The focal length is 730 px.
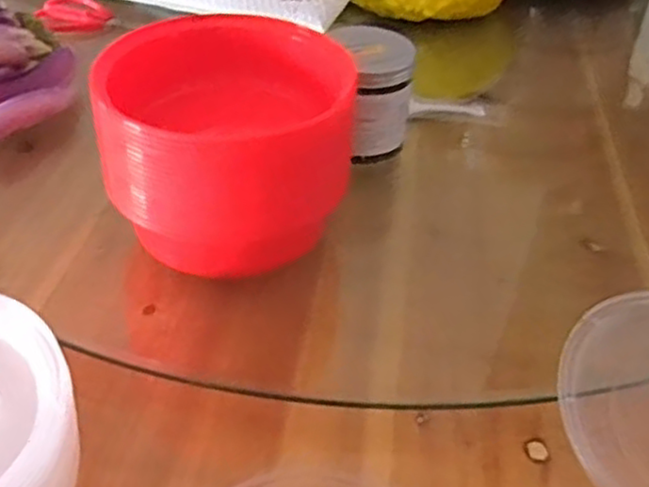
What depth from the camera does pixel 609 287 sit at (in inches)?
21.80

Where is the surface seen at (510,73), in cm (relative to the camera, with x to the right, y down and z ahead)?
(25.1, -23.0, 97.8)

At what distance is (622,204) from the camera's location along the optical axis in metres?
0.634

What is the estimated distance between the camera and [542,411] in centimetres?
46.9

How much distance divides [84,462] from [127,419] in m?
0.035

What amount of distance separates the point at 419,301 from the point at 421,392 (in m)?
0.086

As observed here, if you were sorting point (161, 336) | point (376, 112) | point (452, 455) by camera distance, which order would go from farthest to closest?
point (376, 112) → point (161, 336) → point (452, 455)

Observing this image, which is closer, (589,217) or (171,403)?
(171,403)

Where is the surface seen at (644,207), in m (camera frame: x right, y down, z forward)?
(0.276, -0.031, 0.633)

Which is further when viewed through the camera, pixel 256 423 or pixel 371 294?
pixel 371 294

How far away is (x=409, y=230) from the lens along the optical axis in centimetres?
61.3

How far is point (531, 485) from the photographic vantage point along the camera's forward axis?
432 millimetres

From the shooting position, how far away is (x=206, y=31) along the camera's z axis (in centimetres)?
49.1

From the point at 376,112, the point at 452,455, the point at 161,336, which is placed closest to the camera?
the point at 452,455

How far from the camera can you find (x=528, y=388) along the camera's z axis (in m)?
0.481

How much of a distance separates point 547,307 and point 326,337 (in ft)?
0.547

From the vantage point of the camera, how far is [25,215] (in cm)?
58.8

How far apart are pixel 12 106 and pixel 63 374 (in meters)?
0.304

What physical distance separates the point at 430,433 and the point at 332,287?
135 mm

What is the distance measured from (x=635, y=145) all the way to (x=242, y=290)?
407 mm

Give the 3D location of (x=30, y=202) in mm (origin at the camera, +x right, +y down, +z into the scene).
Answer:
(-245, -34, 599)

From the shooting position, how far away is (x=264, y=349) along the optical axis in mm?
514

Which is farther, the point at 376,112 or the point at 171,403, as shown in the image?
the point at 376,112
